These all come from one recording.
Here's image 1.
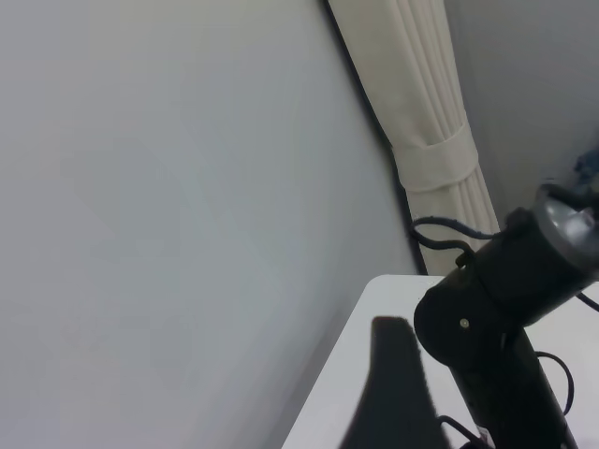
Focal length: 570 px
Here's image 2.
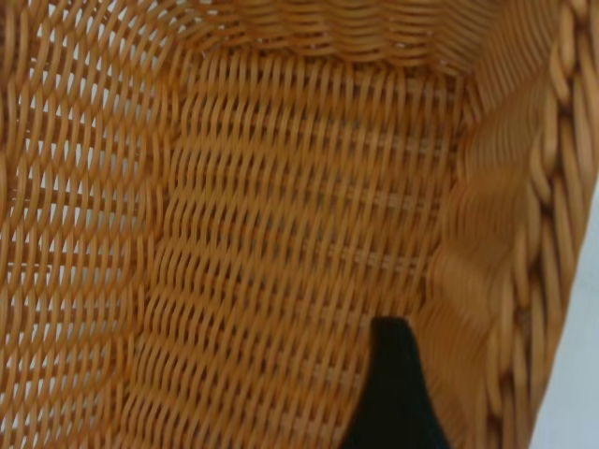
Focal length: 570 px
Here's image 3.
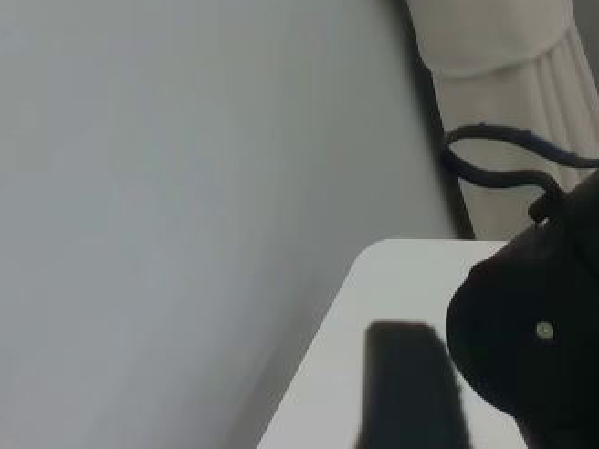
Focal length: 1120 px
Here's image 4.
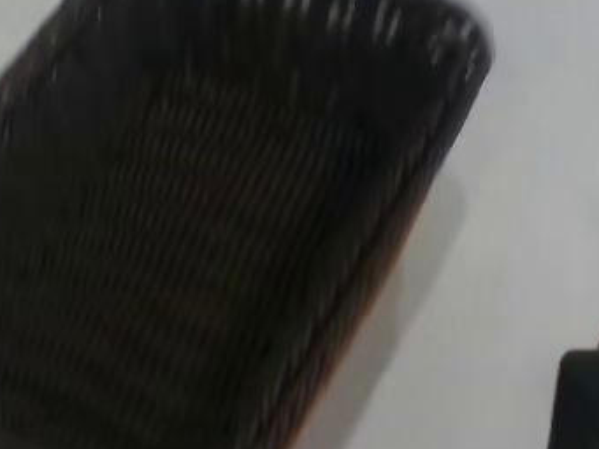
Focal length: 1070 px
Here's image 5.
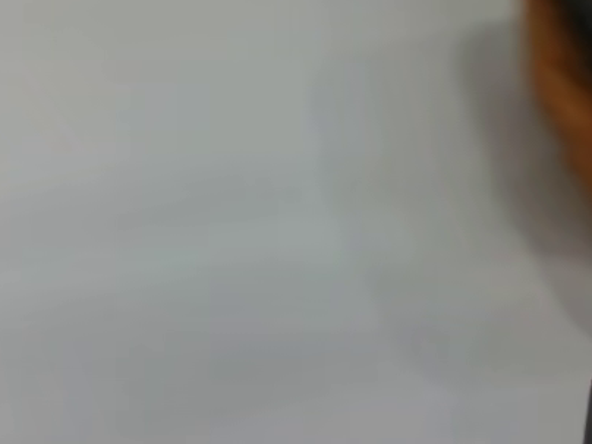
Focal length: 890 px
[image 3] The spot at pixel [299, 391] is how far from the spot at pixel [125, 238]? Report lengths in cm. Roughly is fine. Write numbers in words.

nineteen centimetres

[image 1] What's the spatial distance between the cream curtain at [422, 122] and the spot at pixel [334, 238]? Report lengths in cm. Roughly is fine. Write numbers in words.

thirty-two centimetres

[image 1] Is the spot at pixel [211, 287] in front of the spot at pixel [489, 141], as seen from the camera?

yes

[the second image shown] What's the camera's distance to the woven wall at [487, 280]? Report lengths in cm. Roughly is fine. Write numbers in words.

fifteen centimetres

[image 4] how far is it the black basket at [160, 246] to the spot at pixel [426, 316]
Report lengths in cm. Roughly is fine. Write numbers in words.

fifteen centimetres

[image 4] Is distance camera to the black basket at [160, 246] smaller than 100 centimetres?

yes

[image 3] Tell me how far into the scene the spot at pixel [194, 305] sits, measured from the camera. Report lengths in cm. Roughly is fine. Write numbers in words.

eighty-nine centimetres

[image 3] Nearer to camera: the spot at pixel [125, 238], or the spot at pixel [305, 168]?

the spot at pixel [125, 238]

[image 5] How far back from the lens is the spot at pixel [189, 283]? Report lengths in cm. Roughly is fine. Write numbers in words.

forty-three centimetres

